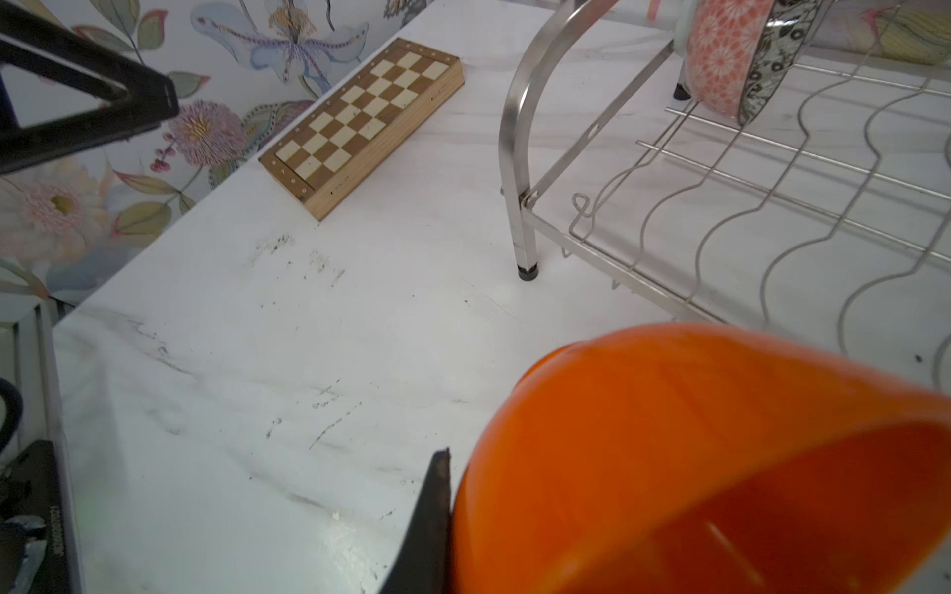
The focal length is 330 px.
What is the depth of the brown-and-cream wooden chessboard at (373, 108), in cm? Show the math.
Actual size ≈ 24.0 cm
Endpoints: (288, 190), (435, 50)
Apparent size = √((435 − 288)² + (190 − 50)²) = 203 px
Depth = focal length × actual size / apparent size = 330 × 24.0 / 203 = 39.0 cm
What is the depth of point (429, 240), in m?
0.316
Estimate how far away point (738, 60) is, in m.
0.183
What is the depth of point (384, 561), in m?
0.207
